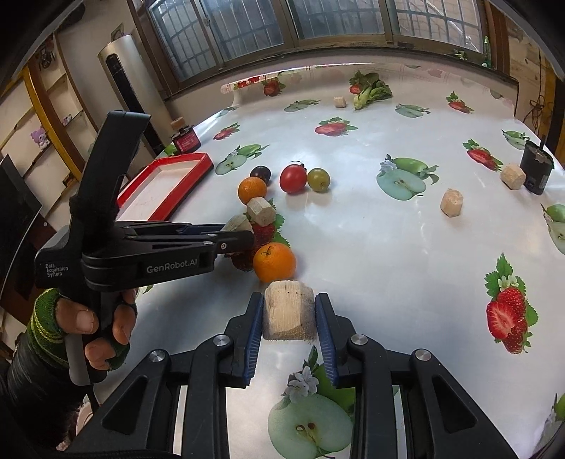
Looking at this photo, what's the depth of the spot at pixel (150, 106)? Report lengths in inches. Format: JSON -> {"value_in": 53.5}
Depth to the spot at pixel (364, 364), please. Report lengths in inches. Format: JSON -> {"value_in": 2.5}
Measured from the camera, is the spot at pixel (251, 347) farther than the spot at pixel (299, 290)? Format: JSON -> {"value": false}
does the spot at pixel (152, 103) sit closer to the lens than the spot at pixel (460, 302) does
Format: JSON -> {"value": false}
how far the spot at pixel (150, 106) from the spot at pixel (460, 302)
Report lengths in inches. Format: JSON -> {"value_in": 87.8}
Find the distance between the spot at pixel (239, 127) and the camera. Report lengths in inches. Format: JSON -> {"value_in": 18.0}
